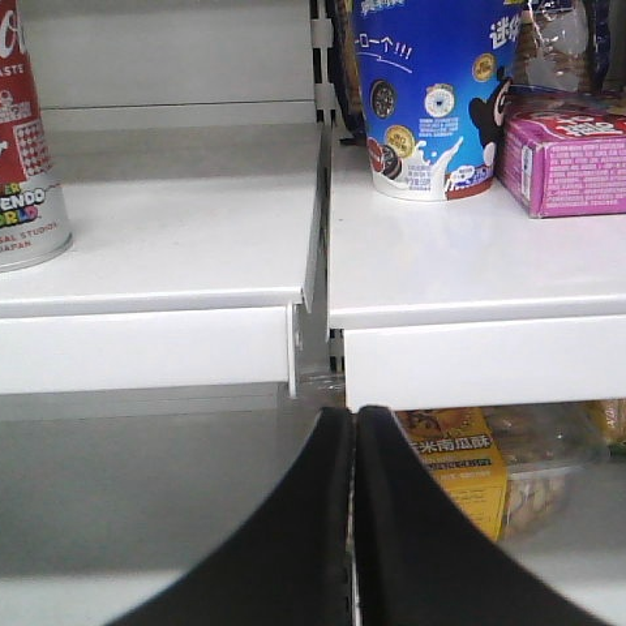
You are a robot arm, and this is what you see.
Query: Can you confirm whether the gripper is to the right of the blue cup at (428, 91)?
Result: no
Query: The gripper should line up with the blue cup at (428, 91). Does that mean moving down or up in the image?
Result: up
Query: Moving the blue cup at (428, 91) toward the pink box at (617, 157): is that a move to the left or to the right in this view?
Result: right
